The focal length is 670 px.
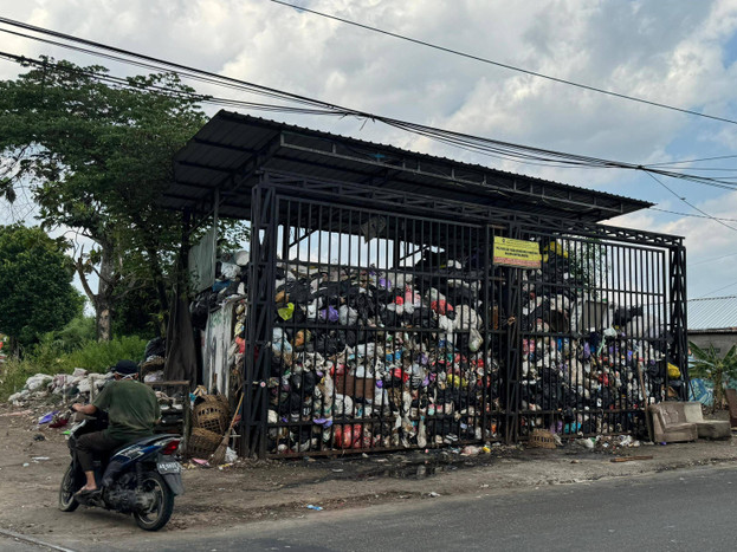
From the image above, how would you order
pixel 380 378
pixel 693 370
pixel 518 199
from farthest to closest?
1. pixel 693 370
2. pixel 518 199
3. pixel 380 378

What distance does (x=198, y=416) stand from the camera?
9.69 m

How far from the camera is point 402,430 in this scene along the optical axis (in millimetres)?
10917

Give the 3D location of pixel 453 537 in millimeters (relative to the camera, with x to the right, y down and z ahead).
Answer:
(708, 2173, 5601)

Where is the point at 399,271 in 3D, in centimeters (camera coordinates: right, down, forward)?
(50, -8, 1106)

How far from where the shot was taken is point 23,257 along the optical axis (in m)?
38.8

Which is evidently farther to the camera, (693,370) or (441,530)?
(693,370)

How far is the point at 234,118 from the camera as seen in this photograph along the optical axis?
1080 centimetres

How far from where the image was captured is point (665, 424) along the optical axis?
42.6 feet

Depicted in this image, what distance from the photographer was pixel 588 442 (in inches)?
482

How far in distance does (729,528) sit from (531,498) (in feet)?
7.46

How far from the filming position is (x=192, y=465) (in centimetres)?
918

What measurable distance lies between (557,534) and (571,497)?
220 cm

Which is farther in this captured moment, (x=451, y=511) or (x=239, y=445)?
(x=239, y=445)

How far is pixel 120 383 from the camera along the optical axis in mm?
6271

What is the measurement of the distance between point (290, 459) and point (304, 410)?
730 millimetres

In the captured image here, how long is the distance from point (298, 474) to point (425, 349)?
10.9ft

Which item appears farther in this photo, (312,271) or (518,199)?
(518,199)

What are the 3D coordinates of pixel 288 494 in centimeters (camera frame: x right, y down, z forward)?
(-93, 253, 780)

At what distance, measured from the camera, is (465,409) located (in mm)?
11672

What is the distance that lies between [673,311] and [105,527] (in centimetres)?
1238

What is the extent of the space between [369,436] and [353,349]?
4.64 feet

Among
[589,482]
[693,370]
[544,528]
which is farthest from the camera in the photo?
[693,370]
